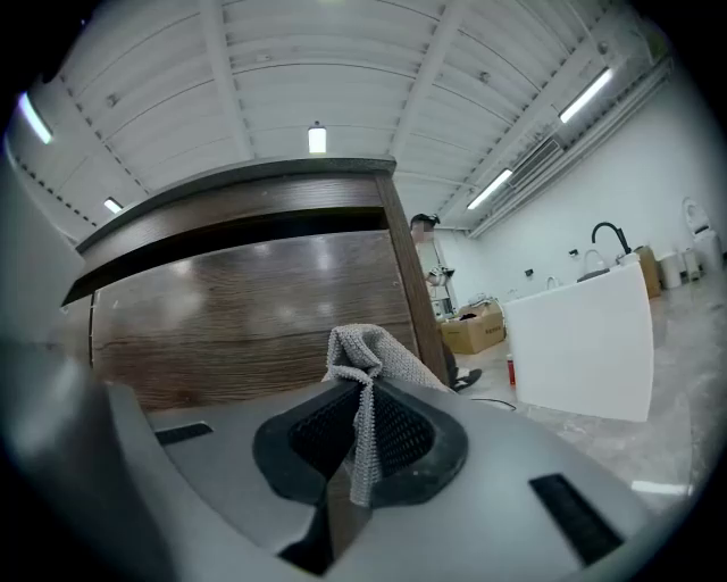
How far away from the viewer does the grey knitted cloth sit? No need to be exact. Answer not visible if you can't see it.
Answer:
I'd say 4 inches.
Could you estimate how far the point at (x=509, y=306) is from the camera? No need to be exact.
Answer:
Looks like 30 inches.
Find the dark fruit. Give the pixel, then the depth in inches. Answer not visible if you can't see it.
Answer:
not visible
